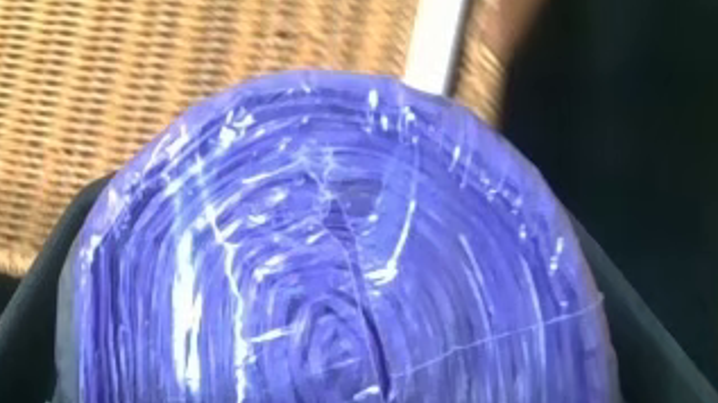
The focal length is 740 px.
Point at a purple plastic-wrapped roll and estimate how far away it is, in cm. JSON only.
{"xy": [338, 356], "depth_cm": 8.5}
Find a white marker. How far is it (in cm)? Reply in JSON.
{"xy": [445, 1], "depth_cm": 28.1}
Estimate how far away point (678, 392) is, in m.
0.095
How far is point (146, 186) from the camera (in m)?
0.095
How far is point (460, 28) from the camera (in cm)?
27.9
